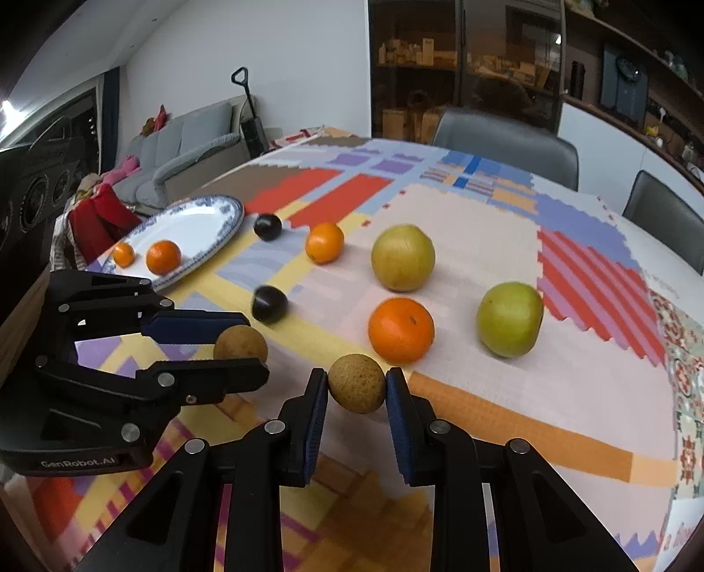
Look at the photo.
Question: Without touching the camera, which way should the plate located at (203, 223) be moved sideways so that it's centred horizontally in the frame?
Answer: right

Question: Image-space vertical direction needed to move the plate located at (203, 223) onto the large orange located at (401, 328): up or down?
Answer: down

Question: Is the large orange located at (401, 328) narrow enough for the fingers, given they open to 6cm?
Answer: yes

